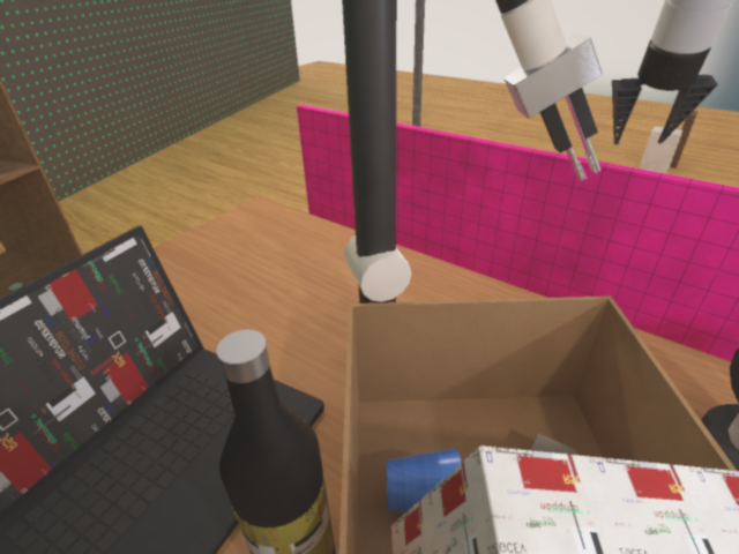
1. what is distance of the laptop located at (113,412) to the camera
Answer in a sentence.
I'd say 583 mm.
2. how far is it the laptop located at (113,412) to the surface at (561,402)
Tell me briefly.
Approximately 585 mm.
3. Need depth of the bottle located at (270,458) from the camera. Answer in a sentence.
The depth is 312 mm.
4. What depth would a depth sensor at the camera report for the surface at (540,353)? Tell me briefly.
565 mm, roughly.
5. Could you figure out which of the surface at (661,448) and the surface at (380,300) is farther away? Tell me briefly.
Farther: the surface at (380,300)
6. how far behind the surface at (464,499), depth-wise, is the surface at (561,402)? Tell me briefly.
Around 332 mm, I think.
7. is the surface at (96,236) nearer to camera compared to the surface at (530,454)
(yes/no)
No.
